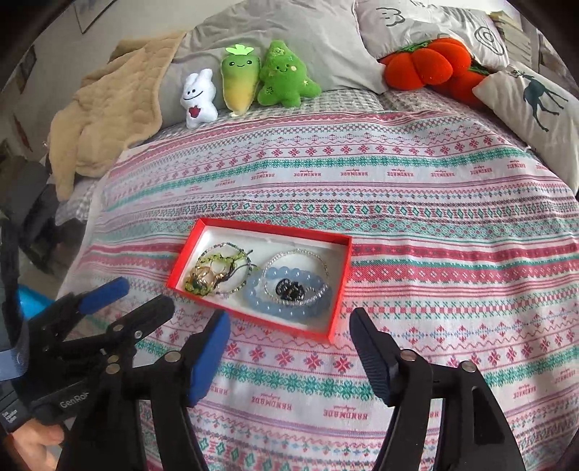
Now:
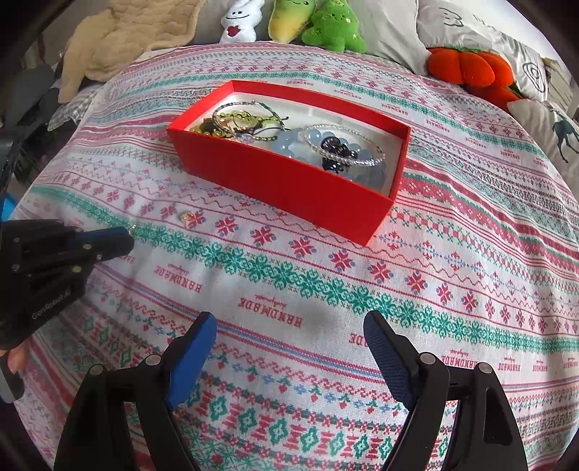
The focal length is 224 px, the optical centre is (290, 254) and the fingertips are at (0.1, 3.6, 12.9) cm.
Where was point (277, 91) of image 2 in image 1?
[238, 224]
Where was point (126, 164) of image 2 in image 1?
[145, 298]
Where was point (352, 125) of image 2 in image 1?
[303, 246]
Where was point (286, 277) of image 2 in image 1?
[277, 381]
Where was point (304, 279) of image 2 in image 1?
[288, 380]
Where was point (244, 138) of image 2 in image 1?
[221, 294]
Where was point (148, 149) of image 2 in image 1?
[158, 281]
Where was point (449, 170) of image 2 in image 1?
[412, 233]
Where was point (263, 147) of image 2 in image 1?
[237, 300]
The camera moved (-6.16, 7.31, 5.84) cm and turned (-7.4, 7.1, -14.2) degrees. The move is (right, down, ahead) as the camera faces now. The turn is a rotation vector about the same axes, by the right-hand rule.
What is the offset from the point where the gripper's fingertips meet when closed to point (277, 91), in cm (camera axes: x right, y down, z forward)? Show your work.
In image 1: (238, 224)
Lens distortion: too large to triangulate
Depth by eye ≈ 16.9 cm
Right of the camera ≈ -1.3 cm
Down from the camera ≈ -15.4 cm
Offset = (right, down, depth) − fingertips = (-1.3, -15.4, 16.9) − (0.1, 3.6, 12.9) = (-1.4, -19.0, 4.0) cm
If I closed now, would that point be between the fingertips? no
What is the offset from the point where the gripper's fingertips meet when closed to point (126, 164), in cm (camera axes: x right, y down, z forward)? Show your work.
In image 1: (145, 298)
Lens distortion: too large to triangulate
Depth by eye ≈ 18.5 cm
Right of the camera ≈ -18.4 cm
Down from the camera ≈ -10.1 cm
Offset = (right, down, depth) − fingertips = (-18.4, -10.1, 18.5) − (0.1, 3.6, 12.9) = (-18.5, -13.7, 5.6) cm
If I closed now, would that point be between the fingertips? no
